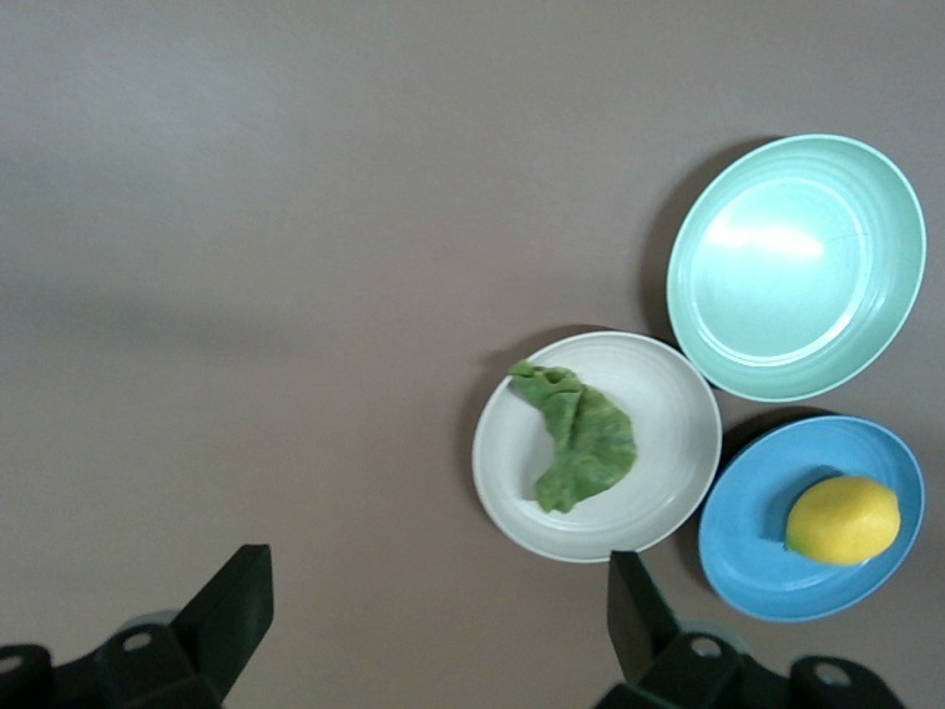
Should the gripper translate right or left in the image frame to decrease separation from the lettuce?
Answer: Right.
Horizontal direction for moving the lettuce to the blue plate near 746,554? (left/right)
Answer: Right.
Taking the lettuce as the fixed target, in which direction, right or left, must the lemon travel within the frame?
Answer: Left.
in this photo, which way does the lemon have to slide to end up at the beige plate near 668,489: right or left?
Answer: Left.
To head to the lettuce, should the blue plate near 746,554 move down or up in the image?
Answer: Up.
